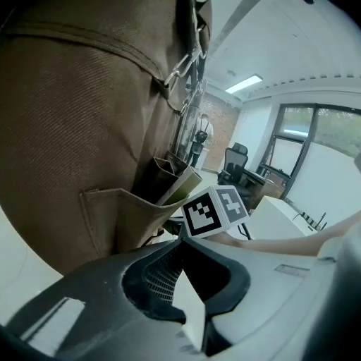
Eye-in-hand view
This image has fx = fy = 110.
Point (x=254, y=146) and the sewn pocket located at (x=119, y=221) are 3.02 m apart.
The additional distance from the camera to the packet located at (x=185, y=187), beyond the sewn pocket located at (x=119, y=221), is 0.03 m.
Between point (x=271, y=191) and point (x=214, y=115), the one closer to the camera is point (x=271, y=191).
Measured from the camera, point (x=254, y=146) is 2.26 m away.
From the camera's viewpoint, the farther of point (x=166, y=154) and point (x=237, y=130) is point (x=237, y=130).
Checking point (x=238, y=108) against point (x=140, y=226), the one with less depth is point (x=140, y=226).
